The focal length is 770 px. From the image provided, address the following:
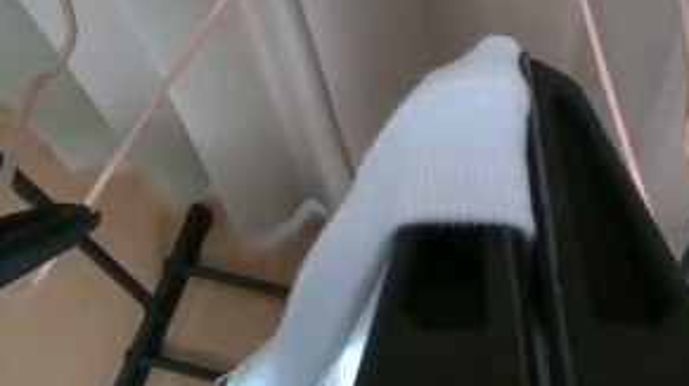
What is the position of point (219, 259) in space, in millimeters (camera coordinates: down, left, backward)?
(119, 224, -1481)

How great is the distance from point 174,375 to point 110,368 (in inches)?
4.53

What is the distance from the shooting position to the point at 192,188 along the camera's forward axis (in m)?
1.523

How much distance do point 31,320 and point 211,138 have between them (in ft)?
1.808

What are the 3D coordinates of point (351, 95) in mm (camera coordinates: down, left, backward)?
(-126, -11, -998)

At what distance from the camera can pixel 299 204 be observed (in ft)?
4.818

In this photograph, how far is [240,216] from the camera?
1.418 meters

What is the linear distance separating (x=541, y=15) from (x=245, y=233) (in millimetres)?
824

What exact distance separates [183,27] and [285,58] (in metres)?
0.147

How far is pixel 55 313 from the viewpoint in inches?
58.43

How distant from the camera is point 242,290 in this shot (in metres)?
1.447

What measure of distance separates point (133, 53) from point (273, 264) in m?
0.515

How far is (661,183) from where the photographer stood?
3.283 ft

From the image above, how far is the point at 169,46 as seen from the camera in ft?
3.304

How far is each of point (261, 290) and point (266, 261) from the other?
61 millimetres

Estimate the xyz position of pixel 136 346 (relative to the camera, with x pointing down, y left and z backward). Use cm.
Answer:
(25.7, 34.6, -139.5)

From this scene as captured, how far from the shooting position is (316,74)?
3.134ft

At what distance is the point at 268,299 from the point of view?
143.1cm
